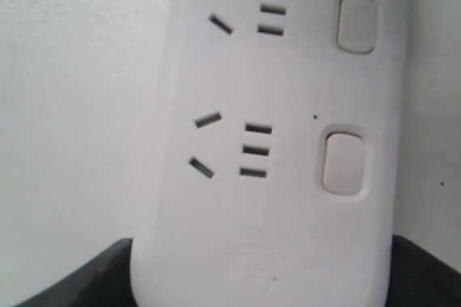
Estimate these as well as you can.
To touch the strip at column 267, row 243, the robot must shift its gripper 0.1cm to the right, 1.8cm up and 0.9cm back.
